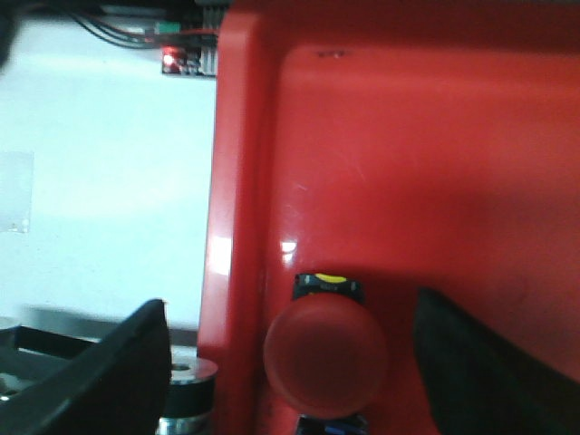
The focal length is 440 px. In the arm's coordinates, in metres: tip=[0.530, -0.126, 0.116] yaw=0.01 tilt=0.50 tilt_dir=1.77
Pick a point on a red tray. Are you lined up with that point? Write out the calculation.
Red tray: pixel (397, 149)
Where the gripper would land: (304, 316)
Offset right in the picture ≈ 0.044 m
Offset up in the picture ≈ 0.072 m
Picture right, in the arm's axes = (cos(yaw), sin(yaw)) = (cos(0.01), sin(0.01)) = (1.000, 0.010)
Picture up, in the arm's axes = (-sin(yaw), cos(yaw)) = (-0.010, 1.000)
Move = offset right × picture right + offset up × picture up = 0.044 × (1.000, 0.010) + 0.072 × (-0.010, 1.000) = (0.043, 0.072) m
Goal = tip + move = (0.530, -0.126) + (0.043, 0.072) = (0.573, -0.054) m
Distance to move = √(0.043² + 0.072²) = 0.084 m
Lined up (within 0.02 m)? 0.084 ≥ 0.02, so no
